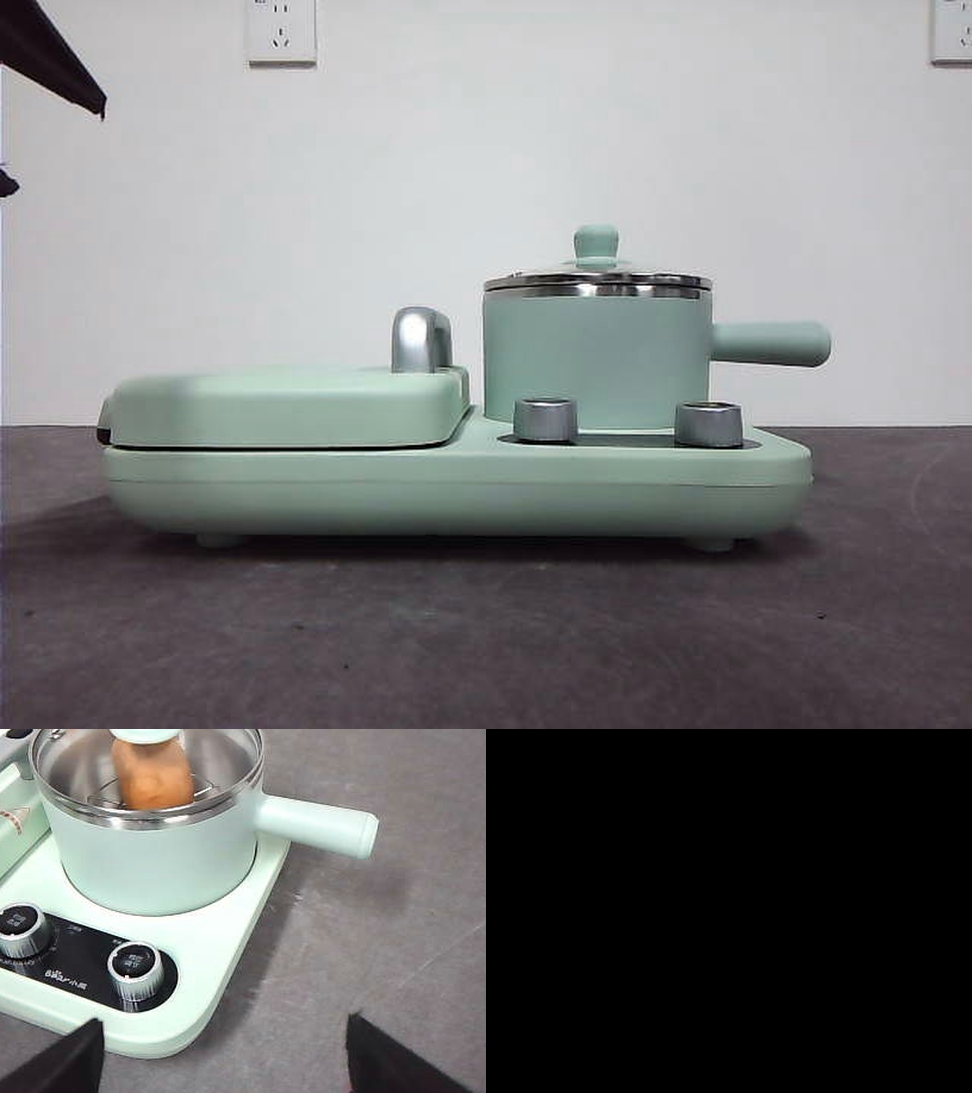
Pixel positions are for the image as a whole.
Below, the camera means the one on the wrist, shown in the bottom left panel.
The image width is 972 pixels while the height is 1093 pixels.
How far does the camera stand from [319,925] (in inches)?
17.79

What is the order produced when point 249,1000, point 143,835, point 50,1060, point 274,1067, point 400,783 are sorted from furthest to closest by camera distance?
point 400,783 > point 249,1000 > point 274,1067 > point 143,835 > point 50,1060

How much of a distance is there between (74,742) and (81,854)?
9.2 centimetres

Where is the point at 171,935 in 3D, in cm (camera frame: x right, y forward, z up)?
(-5.0, 36.7, -1.7)

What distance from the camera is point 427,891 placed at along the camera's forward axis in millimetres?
482

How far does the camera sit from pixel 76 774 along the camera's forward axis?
0.383 metres

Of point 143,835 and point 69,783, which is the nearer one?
point 143,835

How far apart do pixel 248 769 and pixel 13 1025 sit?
0.807 feet

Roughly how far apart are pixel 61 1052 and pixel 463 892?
0.447m

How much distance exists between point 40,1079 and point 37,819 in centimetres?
36.3

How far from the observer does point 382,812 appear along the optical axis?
1.820ft

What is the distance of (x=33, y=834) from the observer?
41.4cm

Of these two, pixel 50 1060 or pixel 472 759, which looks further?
pixel 472 759

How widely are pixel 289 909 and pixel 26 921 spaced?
21.5 centimetres

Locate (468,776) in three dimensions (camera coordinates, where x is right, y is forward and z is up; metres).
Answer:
(0.247, 0.600, 0.147)

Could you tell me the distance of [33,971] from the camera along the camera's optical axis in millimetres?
340

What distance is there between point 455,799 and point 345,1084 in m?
0.350

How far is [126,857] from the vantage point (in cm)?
33.7

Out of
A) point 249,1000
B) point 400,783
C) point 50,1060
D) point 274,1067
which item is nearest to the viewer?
point 50,1060

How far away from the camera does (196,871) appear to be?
0.358m

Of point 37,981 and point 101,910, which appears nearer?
point 37,981

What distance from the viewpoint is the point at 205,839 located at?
33.9cm

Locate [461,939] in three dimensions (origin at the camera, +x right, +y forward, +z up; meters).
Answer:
(0.178, 0.446, -0.024)
